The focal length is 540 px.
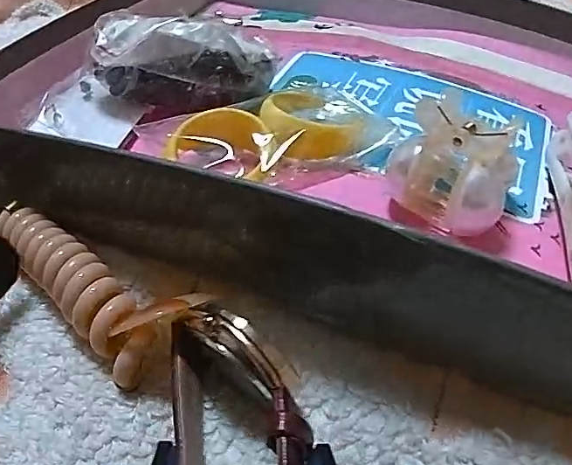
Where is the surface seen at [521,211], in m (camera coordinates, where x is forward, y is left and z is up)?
(0.170, -0.080, 0.010)

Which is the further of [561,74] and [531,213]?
[561,74]

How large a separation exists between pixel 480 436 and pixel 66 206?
0.440ft

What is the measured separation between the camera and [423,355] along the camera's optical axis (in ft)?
0.43

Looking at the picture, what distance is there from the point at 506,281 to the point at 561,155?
9.5 cm

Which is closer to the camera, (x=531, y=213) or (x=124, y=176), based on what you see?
(x=124, y=176)

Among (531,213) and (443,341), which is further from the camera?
(531,213)

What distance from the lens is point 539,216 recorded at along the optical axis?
0.553ft

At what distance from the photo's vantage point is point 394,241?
0.11 m

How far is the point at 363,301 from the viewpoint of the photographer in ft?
0.41

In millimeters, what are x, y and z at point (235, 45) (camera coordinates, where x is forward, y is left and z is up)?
(198, 18, 73)

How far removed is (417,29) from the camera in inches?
11.50

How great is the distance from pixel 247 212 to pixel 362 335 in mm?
44

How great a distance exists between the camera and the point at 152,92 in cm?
21.0

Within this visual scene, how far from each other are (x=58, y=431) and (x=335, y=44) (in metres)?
0.23

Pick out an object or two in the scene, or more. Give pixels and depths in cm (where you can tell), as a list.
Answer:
- coil band [65, 270]
- tray [335, 270]: 12.4 cm

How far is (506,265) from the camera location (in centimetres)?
9.9

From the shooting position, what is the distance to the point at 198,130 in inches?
7.10
